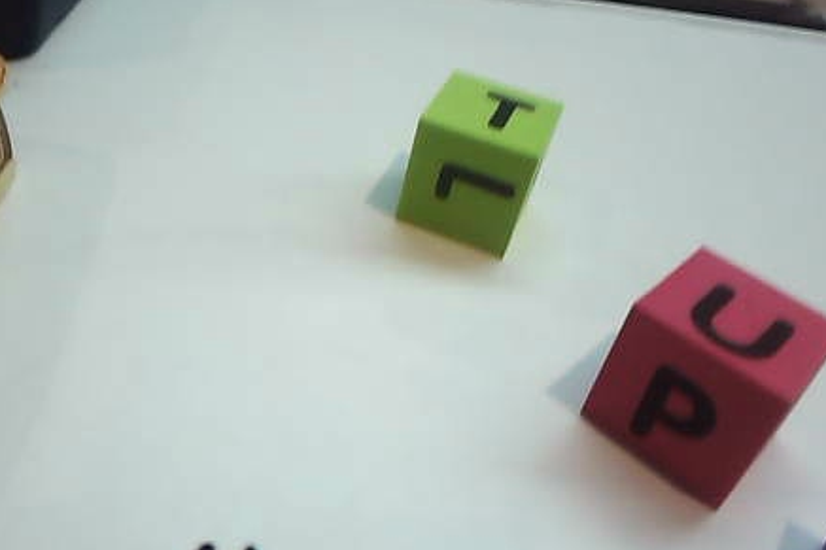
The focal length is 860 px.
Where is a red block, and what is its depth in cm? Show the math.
Location: (709, 377)
Edges: (641, 460), (766, 282)
Apparent size = sqrt((766 - 641)**2 + (460 - 282)**2) = 218 px
Actual size ~ 7.1 cm
Distance = focal length * actual size / apparent size = 860 * 7.1 / 218 = 28.0 cm
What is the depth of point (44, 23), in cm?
44.1
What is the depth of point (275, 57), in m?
0.48
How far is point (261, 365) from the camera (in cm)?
29.4
